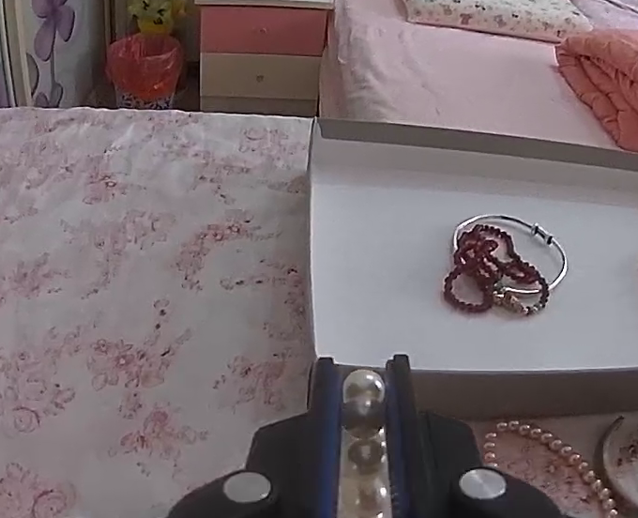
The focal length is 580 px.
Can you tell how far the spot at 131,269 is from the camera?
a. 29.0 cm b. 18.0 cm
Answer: a
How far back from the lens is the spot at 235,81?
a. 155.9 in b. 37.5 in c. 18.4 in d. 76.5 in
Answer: d
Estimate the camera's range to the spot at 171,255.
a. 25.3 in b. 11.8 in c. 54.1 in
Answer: b
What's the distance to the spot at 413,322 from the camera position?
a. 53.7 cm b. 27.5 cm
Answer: b
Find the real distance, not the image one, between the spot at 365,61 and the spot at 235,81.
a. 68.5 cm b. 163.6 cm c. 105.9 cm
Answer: a
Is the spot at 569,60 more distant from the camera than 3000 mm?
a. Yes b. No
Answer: b
